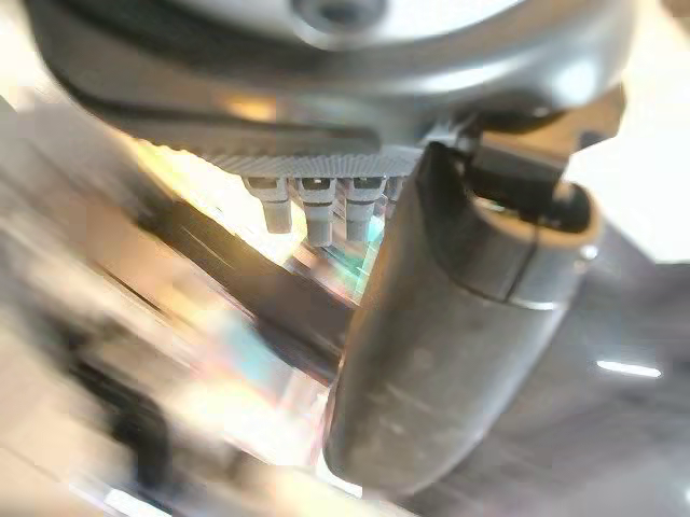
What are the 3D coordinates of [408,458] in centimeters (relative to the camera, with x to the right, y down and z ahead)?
(1.2, 4.3, 7.6)

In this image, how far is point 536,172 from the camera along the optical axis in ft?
0.16

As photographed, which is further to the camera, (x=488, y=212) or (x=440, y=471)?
(x=440, y=471)

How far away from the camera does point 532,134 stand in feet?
0.16

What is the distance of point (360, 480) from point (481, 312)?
6.4cm

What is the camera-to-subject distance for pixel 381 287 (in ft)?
0.21

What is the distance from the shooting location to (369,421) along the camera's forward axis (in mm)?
74

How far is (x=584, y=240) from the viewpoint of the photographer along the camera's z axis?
46mm

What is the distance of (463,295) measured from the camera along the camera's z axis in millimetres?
50

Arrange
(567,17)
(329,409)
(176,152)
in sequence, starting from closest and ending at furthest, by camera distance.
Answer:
(567,17)
(176,152)
(329,409)

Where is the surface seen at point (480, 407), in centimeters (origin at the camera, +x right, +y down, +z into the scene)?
(2.3, 2.6, 6.3)

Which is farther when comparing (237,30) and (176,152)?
(176,152)

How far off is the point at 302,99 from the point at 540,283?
4.4 cm

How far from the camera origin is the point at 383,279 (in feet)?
0.20

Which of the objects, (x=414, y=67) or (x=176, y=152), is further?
(x=176, y=152)

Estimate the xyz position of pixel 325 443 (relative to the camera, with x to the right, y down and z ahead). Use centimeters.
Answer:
(-1.1, 5.6, 10.8)

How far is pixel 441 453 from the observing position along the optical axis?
0.07 m

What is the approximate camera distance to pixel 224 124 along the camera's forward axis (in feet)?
0.18

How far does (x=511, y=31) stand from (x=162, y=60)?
47 mm

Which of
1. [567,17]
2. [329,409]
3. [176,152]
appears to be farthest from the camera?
[329,409]
